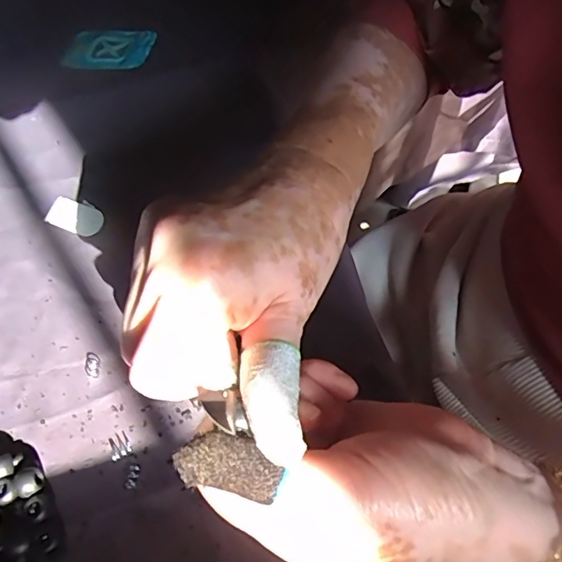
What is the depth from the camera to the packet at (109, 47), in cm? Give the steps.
Edges: (65, 50), (151, 50)
Real size parallel to the image plane ≈ 8.9 cm
Apparent size = 151 - 65 = 86 px
Focal length ≈ 490 px
Depth = focal length × real size / apparent size = 490 × 8.9 / 86 = 50.7 cm
